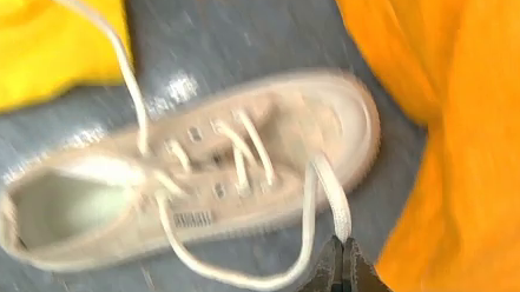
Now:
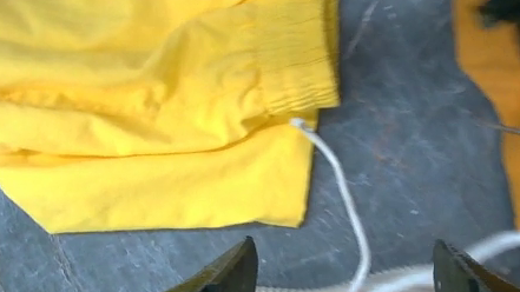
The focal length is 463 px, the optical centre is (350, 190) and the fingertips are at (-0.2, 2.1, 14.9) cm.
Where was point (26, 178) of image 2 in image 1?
out of view
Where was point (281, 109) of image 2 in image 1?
out of view
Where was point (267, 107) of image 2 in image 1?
out of view
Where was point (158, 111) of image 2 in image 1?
out of view
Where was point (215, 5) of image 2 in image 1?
out of view
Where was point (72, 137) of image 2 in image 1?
out of view
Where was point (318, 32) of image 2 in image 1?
out of view
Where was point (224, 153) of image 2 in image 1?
[30, 19]
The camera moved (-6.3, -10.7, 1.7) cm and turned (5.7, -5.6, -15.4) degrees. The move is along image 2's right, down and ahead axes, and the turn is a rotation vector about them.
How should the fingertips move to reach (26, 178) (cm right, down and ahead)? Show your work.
In image 1: out of view, so can't triangulate
Depth ≈ 29.4 cm
Right of the camera ≈ -20.9 cm
Down from the camera ≈ -0.8 cm
From the fingertips = (right, down, depth) - fingertips = (-20.9, -0.8, 29.4) - (-0.2, 2.1, 14.9) = (-20.7, -2.9, 14.5) cm
Would closing now pinch that exact spot? no
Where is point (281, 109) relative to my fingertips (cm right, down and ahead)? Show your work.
In image 1: out of view, so can't triangulate
Depth ≈ 30.8 cm
Right of the camera = (x - centre x) × depth / focal length = (281 - 350) × 30.8 / 463 = -4.6 cm
Down from the camera = (y - centre y) × depth / focal length = (109 - 190) × 30.8 / 463 = -5.4 cm
From the fingertips = (right, down, depth) - fingertips = (-4.6, -5.4, 30.8) - (-0.2, 2.1, 14.9) = (-4.4, -7.5, 15.9) cm
Would closing now pinch that exact spot? no
